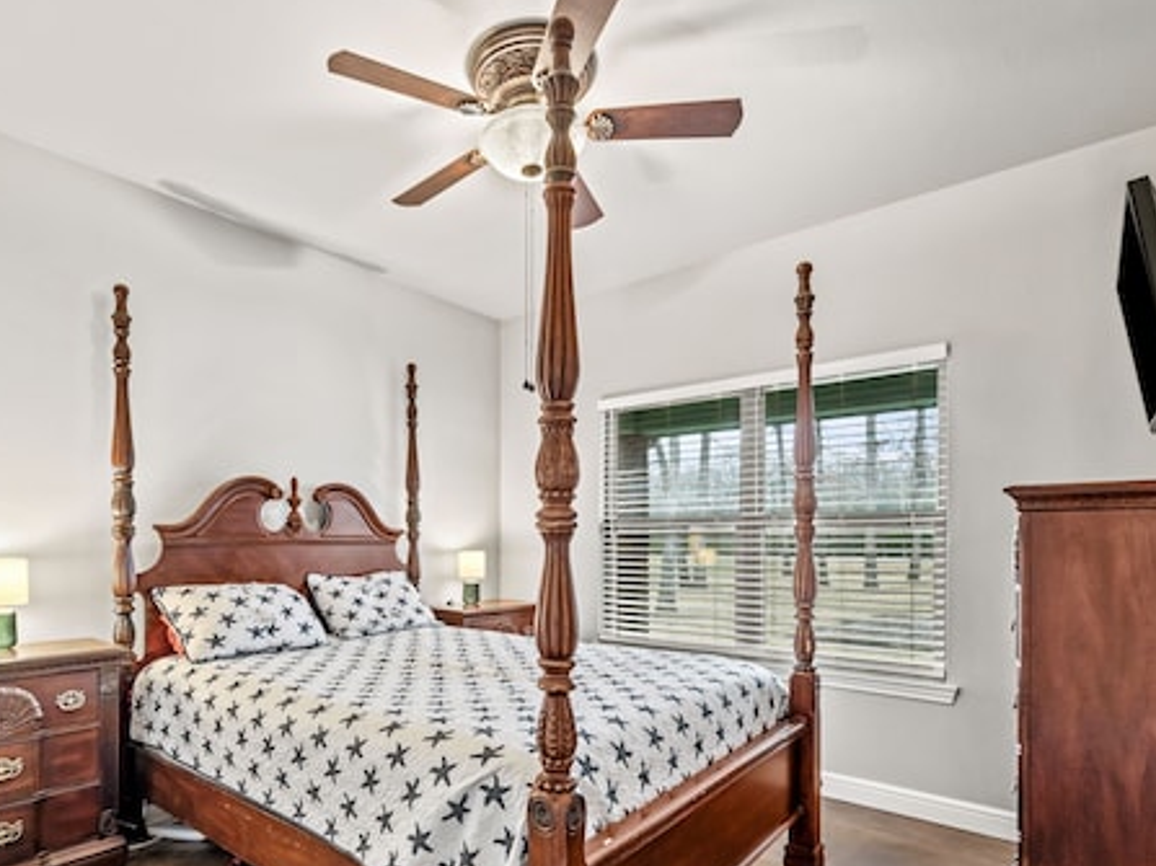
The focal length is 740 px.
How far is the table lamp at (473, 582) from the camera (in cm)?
459.0
